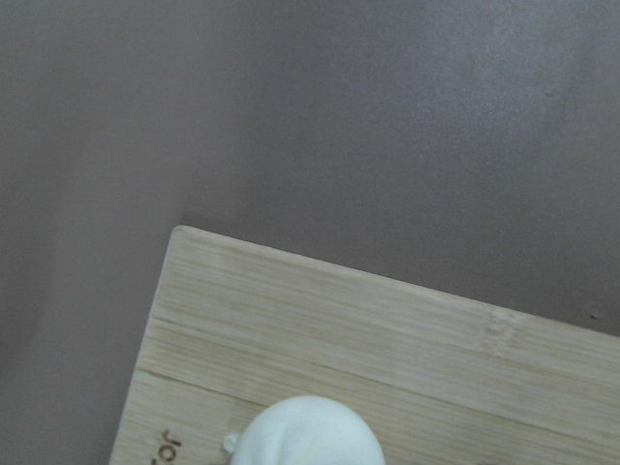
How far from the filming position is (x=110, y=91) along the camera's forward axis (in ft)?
0.733

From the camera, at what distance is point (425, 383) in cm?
18.4

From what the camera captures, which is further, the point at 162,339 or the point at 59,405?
the point at 59,405

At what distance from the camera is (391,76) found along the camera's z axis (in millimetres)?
212

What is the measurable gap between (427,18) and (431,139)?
0.059m

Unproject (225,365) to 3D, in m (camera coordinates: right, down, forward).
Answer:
(-0.036, 0.058, 0.191)

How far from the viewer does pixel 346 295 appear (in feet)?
0.623

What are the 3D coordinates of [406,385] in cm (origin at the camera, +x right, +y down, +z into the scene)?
(4.0, 6.4, 18.4)

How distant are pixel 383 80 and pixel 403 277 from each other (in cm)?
9.3

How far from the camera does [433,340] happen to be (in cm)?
18.5

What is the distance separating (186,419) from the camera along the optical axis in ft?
0.626

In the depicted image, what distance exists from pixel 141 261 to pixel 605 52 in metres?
0.238

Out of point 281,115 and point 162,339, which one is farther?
point 281,115

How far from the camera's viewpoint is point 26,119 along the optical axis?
8.91 inches

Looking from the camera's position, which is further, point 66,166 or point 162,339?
point 66,166

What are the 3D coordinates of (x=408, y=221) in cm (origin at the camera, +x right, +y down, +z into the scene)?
(4.5, -0.4, 20.7)

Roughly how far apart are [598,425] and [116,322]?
214 millimetres

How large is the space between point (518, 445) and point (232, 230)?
0.500 feet

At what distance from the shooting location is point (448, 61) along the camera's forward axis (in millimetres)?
210

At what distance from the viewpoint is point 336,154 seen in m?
0.212

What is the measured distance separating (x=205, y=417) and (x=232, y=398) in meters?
0.014
